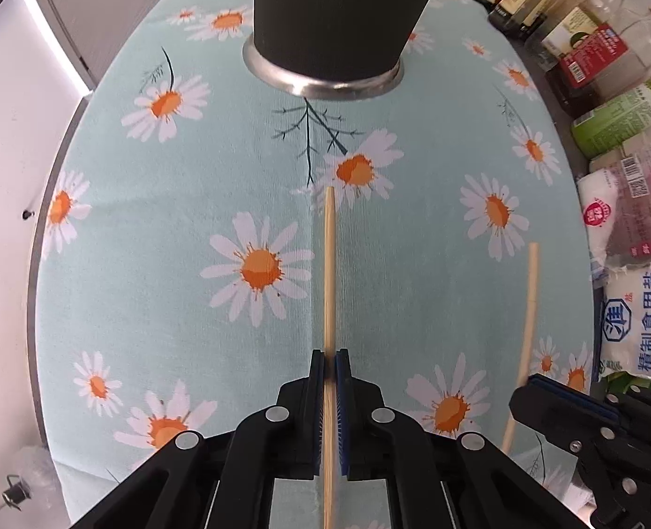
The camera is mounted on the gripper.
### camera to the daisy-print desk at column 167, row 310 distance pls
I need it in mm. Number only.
129

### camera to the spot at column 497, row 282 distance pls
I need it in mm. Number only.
159

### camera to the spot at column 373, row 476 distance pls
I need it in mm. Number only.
62

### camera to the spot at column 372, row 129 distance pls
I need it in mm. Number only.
166

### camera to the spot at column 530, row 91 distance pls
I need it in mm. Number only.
212

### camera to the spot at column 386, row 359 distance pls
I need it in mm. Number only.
140

